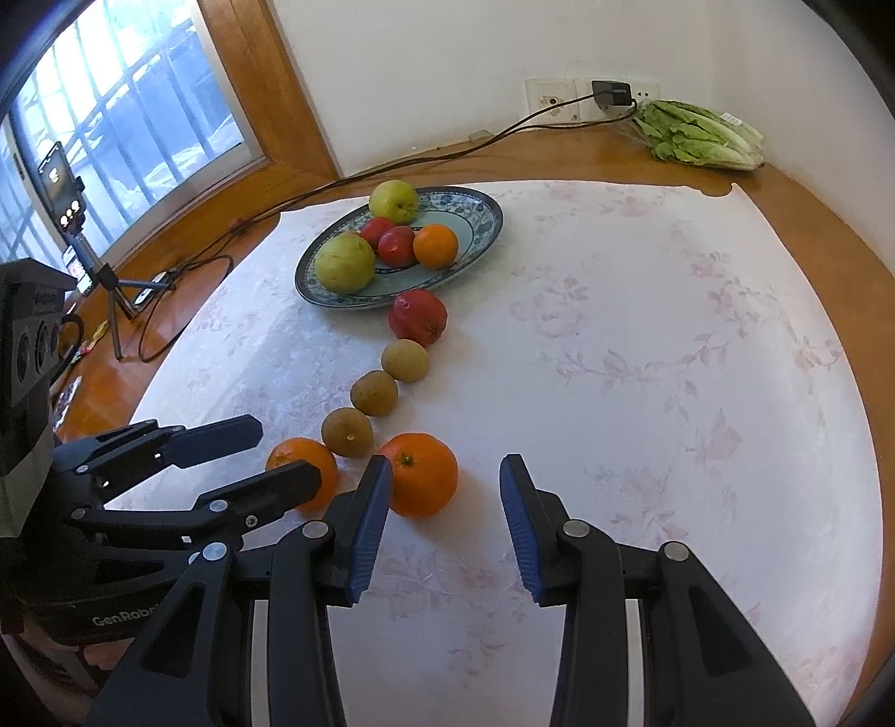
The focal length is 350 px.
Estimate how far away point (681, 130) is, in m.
0.30
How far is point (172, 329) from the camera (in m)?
0.34
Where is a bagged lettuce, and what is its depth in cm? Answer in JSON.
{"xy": [700, 135], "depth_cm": 28.3}
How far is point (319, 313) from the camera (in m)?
0.25
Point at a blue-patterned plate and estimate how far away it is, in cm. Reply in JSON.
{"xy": [481, 224], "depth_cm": 25.8}
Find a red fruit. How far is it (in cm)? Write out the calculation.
Location: (418, 316)
Edge pixels: (391, 306), (446, 326)
Apparent span = √((446 - 391)² + (326 - 306)²) = 59 px
Actual span ≈ 3.4 cm
Depth = focal length × actual span / apparent span = 350 × 3.4 / 59 = 20.2 cm
